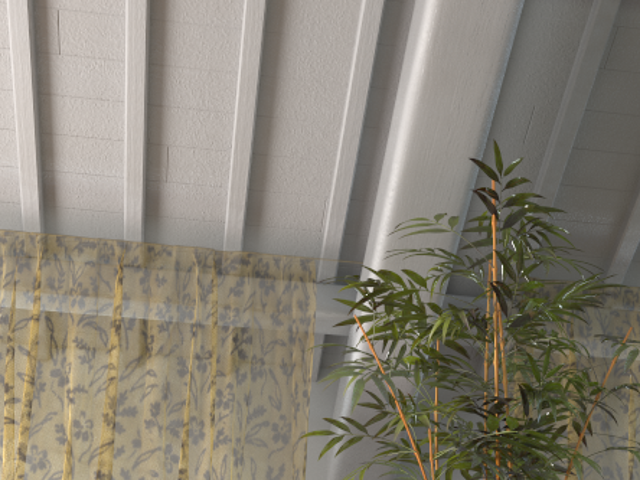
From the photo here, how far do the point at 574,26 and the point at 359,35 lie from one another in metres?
0.81

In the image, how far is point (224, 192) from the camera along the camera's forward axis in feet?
17.8

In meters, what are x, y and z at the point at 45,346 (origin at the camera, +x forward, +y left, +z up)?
(13.22, 2.81, -1.09)

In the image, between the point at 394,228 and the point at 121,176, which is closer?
the point at 394,228

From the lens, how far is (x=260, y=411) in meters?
12.4

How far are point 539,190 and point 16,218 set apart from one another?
2.24m

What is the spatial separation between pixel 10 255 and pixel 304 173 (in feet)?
26.8

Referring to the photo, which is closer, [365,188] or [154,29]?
[154,29]

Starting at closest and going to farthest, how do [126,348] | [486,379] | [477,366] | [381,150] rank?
1. [486,379]
2. [381,150]
3. [477,366]
4. [126,348]

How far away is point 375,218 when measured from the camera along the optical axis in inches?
196

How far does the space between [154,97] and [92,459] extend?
313 inches

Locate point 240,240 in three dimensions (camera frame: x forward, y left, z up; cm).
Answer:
(554, 34, 0)

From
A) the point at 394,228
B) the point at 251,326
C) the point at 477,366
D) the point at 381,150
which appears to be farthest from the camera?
the point at 251,326

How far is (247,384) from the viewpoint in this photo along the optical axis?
12107mm

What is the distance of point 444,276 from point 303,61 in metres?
0.99

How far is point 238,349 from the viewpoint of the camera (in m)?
12.2

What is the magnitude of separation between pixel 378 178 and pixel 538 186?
0.67 m

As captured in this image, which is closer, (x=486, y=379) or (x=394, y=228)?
(x=486, y=379)

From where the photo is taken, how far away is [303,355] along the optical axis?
1238 centimetres

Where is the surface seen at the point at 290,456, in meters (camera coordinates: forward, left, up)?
(12.08, 0.28, -2.04)

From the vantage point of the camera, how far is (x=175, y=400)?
12.7 meters

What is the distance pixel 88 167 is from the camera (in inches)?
211

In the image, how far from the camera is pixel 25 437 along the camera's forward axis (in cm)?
1909
